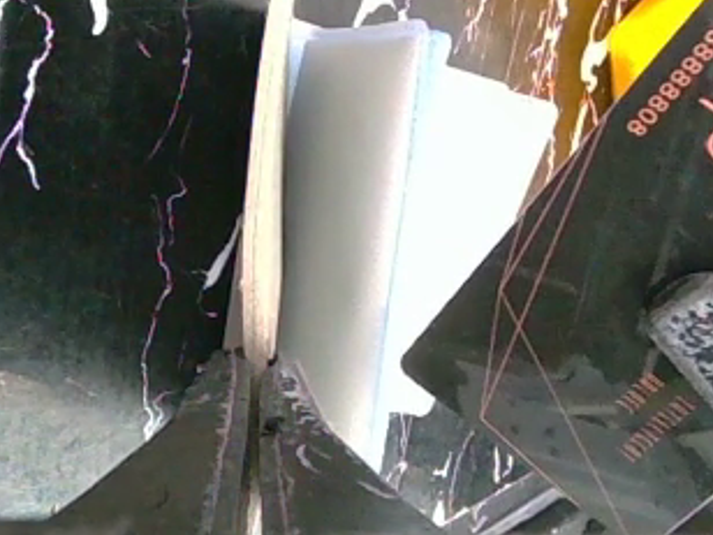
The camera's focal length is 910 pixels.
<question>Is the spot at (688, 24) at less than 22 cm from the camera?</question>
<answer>yes</answer>
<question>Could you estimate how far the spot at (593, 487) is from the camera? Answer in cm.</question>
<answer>The camera is 16.0 cm from the spot at (593, 487).</answer>
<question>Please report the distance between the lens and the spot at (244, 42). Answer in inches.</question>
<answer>Depth: 7.8 in.</answer>
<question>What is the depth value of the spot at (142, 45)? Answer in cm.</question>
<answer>I'd say 17.8 cm.</answer>
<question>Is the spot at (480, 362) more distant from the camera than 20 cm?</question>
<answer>no</answer>
